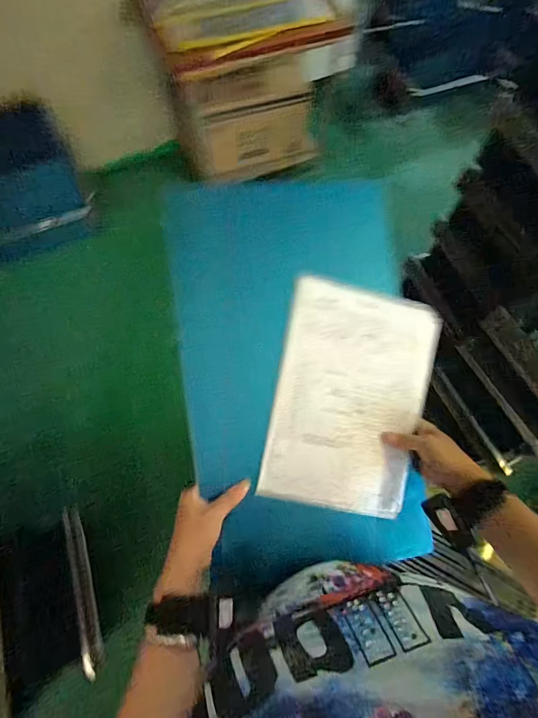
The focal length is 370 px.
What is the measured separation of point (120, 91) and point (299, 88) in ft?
2.695

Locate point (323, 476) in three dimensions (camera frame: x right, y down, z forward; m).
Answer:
(0.077, 0.164, 0.519)

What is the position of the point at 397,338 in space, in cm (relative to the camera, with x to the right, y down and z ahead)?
(19.6, -3.2, 56.5)

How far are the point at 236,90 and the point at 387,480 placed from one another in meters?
1.689

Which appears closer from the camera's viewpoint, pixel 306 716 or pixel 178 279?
pixel 306 716

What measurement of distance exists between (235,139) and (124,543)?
1.682 m

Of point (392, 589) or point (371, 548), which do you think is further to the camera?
point (371, 548)

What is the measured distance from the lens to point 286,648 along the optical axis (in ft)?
0.827

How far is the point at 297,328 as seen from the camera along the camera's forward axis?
0.520 m

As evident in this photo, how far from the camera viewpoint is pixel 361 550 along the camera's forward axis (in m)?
0.533

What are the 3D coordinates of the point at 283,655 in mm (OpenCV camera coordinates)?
(10, 198, 248)

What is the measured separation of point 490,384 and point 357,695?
1.137 meters

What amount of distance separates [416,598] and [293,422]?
0.899 feet

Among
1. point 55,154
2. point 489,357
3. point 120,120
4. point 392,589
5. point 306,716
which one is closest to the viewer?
point 306,716

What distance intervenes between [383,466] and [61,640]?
0.983 m

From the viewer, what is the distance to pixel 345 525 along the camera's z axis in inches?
21.39

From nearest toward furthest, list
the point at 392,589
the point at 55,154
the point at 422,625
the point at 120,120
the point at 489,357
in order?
the point at 422,625
the point at 392,589
the point at 489,357
the point at 55,154
the point at 120,120

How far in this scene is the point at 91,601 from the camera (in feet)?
3.293

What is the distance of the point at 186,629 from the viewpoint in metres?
0.397

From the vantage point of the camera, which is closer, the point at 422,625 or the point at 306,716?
the point at 306,716

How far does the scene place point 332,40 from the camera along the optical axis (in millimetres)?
1443

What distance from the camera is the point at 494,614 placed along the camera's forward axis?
25.1 cm

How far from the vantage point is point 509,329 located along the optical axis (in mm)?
1001
